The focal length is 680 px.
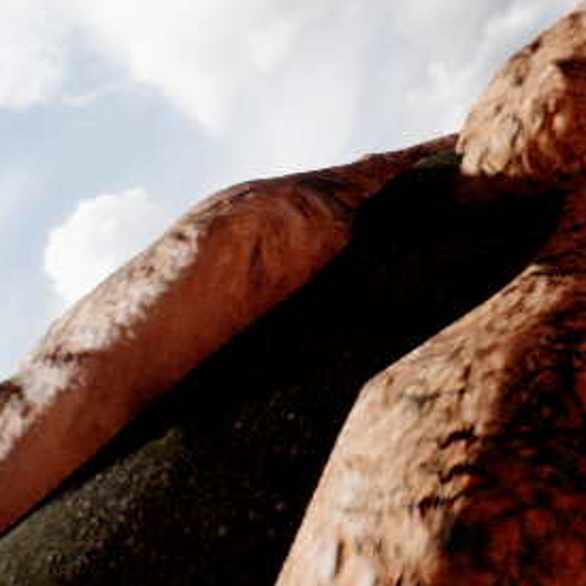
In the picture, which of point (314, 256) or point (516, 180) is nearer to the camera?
point (516, 180)

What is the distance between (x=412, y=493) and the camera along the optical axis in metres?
3.05

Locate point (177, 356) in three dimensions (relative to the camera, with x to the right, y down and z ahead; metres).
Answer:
(-1.00, 0.57, 6.72)

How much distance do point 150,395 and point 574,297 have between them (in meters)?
4.08

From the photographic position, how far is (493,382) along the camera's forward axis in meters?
3.24

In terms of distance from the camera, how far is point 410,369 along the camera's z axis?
4.15 metres

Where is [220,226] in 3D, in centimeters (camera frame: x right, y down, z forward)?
(-67, -68, 713)

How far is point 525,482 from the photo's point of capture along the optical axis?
2714 millimetres

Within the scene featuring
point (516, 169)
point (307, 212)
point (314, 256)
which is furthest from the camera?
point (307, 212)

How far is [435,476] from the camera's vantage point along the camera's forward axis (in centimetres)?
299

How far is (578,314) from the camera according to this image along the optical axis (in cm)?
371

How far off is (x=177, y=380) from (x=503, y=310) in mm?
3411

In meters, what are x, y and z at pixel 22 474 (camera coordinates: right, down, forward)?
(-2.20, 1.51, 6.53)

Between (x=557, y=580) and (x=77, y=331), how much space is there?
6266 millimetres

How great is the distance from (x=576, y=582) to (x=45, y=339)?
8.32 m

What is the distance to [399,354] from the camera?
5.27 metres

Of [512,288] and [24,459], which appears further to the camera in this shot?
[24,459]

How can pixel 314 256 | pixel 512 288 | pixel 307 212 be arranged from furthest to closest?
pixel 307 212 > pixel 314 256 > pixel 512 288

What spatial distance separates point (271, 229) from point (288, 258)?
14.9 inches

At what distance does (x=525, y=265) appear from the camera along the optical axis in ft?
17.9

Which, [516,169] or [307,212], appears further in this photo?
[307,212]

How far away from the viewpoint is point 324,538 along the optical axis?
11.7ft

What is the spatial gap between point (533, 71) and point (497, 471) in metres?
6.02
